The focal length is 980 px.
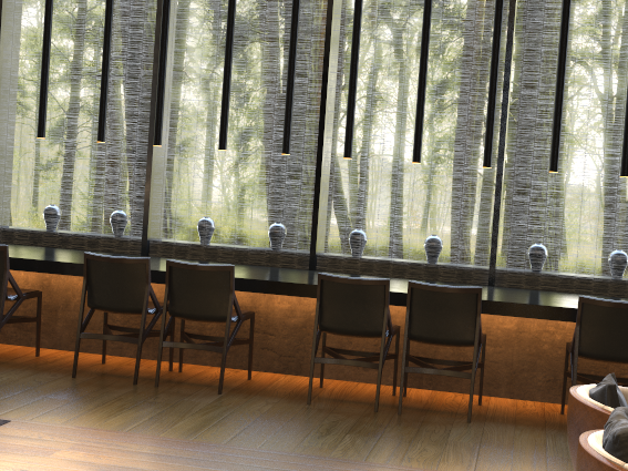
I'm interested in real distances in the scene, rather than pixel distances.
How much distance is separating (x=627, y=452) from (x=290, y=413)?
3.12m

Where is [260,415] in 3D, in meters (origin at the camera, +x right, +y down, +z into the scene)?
(-0.31, 1.06, 5.82)

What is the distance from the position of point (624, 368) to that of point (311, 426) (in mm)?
2314

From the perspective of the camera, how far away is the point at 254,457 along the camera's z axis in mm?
4928

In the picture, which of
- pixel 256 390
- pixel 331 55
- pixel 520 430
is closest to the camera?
pixel 520 430

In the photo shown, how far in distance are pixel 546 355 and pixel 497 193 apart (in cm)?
168

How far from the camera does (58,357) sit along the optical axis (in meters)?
7.18

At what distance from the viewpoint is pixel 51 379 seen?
642 cm

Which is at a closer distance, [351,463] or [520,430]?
[351,463]

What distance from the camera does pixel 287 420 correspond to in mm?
5722

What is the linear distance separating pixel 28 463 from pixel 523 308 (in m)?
3.27

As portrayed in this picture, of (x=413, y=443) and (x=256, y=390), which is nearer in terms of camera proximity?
(x=413, y=443)

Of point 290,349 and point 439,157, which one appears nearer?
point 290,349

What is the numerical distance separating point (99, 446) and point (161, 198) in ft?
13.4

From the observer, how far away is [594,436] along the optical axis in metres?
3.27

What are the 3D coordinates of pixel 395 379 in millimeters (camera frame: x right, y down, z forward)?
(552, 966, 6579)

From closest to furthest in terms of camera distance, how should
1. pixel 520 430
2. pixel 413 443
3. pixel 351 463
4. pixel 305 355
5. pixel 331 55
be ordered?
pixel 351 463 < pixel 413 443 < pixel 520 430 < pixel 305 355 < pixel 331 55

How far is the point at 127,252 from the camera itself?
28.5 ft

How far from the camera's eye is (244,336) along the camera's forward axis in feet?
23.4

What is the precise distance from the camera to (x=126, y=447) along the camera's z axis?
4.96m

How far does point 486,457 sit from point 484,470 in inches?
10.4

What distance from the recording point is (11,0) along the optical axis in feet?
29.3

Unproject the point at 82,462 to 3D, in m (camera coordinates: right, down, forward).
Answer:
(-1.08, 1.06, 4.66)
